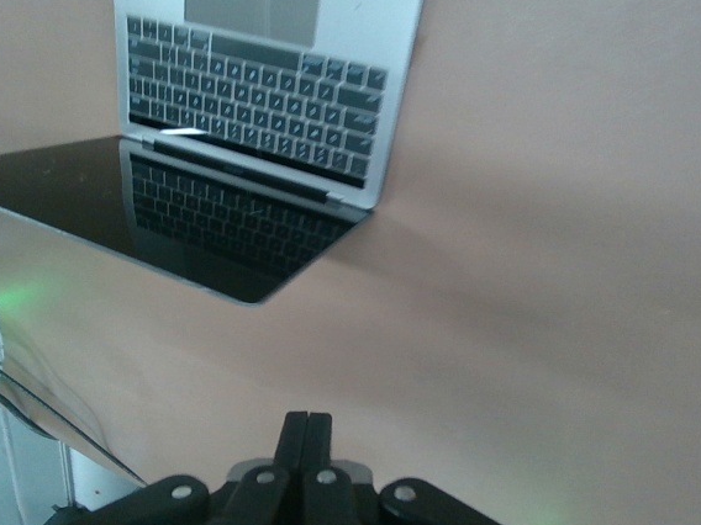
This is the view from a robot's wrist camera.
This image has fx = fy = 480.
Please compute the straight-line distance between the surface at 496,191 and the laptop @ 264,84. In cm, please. 22.4 cm.
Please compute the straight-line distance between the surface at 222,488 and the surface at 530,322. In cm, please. 36.3 cm.
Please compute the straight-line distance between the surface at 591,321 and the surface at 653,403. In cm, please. 9.2 cm.
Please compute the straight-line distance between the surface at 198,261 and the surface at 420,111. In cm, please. 22.3 cm.
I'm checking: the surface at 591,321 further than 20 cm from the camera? Yes.
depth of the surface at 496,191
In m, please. 0.398 m.
